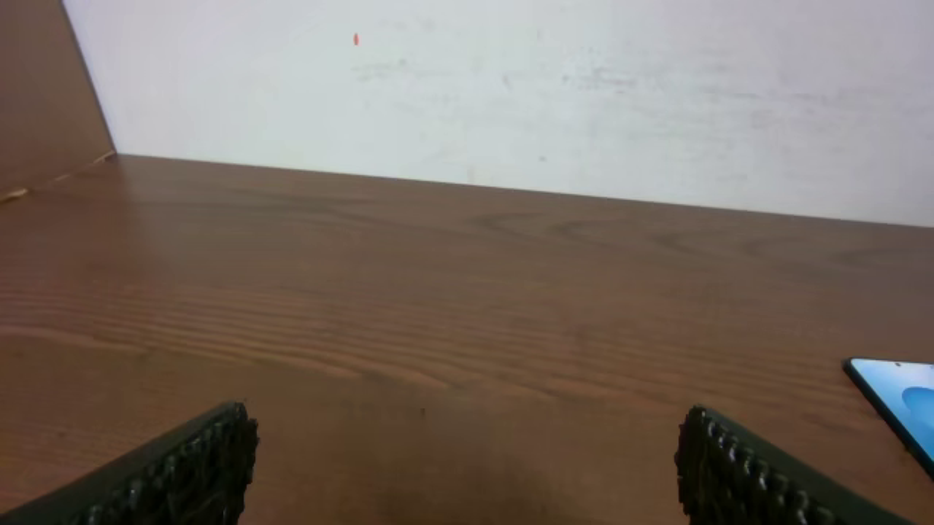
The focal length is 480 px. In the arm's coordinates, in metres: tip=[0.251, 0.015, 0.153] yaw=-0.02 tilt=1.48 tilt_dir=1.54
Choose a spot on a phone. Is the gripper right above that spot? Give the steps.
Phone: at (893, 381)
Spot straight below the gripper: below the image
Error right in the image ≈ 0.316 m
Error up in the image ≈ 0.182 m
Image right, in the arm's axes = (cos(yaw), sin(yaw)) = (cos(-0.02), sin(-0.02)) = (1.000, -0.020)
Image up, in the arm's axes = (-sin(yaw), cos(yaw)) = (0.020, 1.000)
Move = error right * image right + error up * image up = 0.316 * (1.000, -0.020) + 0.182 * (0.020, 1.000) = (0.320, 0.176) m
Target = tip + move = (0.251, 0.015) + (0.320, 0.176) = (0.571, 0.191) m
Length of the move = sqrt(0.320^2 + 0.176^2) = 0.365 m
Lined up (within 0.02 m)? 0.365 >= 0.02, so no
